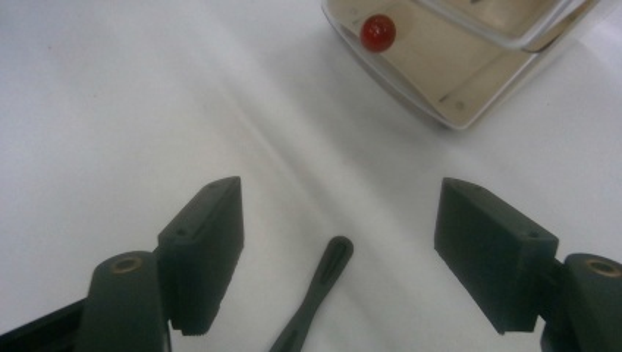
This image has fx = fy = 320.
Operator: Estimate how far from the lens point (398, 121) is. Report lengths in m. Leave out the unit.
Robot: 0.204
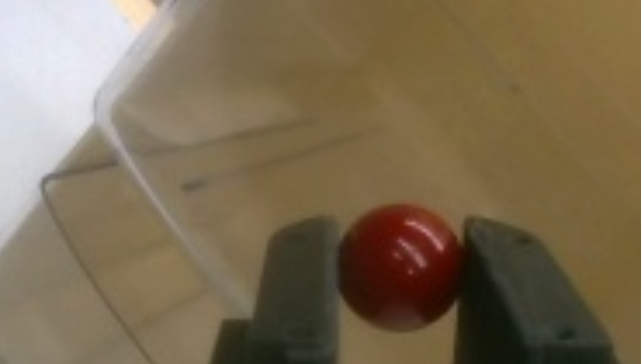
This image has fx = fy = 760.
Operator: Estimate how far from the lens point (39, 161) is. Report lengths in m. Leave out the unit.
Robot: 0.297
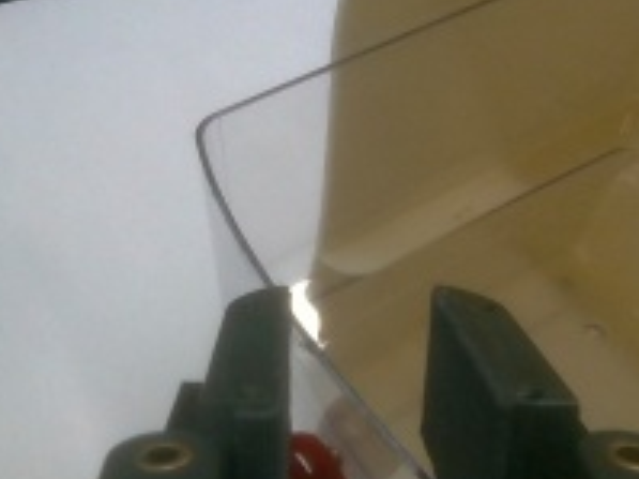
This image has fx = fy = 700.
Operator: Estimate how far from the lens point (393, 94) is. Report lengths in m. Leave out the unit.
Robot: 0.163
